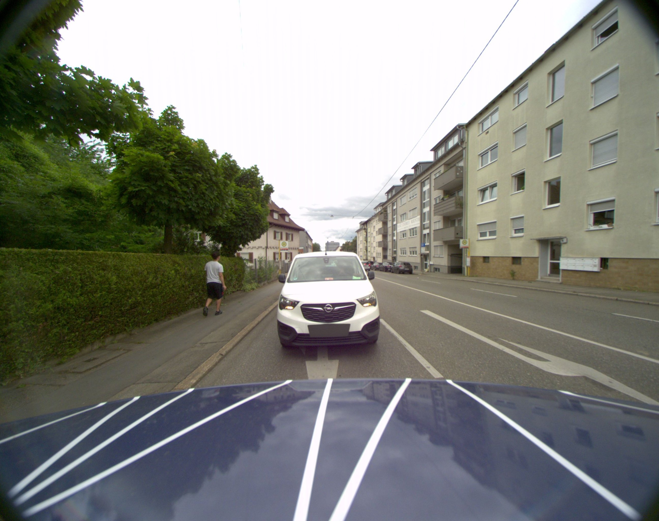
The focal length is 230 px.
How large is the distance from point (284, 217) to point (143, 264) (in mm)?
30209

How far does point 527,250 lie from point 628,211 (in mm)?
5074

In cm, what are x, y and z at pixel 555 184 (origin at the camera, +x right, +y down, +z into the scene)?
(1371, -480, 1409)

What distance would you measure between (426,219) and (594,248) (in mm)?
19836

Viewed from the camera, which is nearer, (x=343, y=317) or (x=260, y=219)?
(x=343, y=317)

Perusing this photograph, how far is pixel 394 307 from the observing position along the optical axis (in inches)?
315

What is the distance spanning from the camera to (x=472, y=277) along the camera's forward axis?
2004 centimetres

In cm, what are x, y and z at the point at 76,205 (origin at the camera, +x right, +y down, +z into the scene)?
(-873, -196, 794)

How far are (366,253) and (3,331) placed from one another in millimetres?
68498

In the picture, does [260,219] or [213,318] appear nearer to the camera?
[213,318]

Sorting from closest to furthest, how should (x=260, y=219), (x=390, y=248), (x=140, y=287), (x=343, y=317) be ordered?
(x=343, y=317), (x=140, y=287), (x=260, y=219), (x=390, y=248)

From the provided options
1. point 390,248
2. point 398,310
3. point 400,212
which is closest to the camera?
point 398,310

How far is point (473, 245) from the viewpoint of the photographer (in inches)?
788

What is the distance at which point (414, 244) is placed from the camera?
109 feet

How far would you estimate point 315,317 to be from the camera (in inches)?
137

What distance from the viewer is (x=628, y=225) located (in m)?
9.82

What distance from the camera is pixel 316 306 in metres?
3.60

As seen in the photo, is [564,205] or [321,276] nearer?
[321,276]

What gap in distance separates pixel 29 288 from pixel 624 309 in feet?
46.2

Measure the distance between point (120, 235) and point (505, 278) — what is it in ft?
73.1

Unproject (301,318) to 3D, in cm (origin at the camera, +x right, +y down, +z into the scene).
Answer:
(-43, 83, 344)

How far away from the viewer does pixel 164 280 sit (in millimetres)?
5289

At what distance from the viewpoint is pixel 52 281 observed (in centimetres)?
317
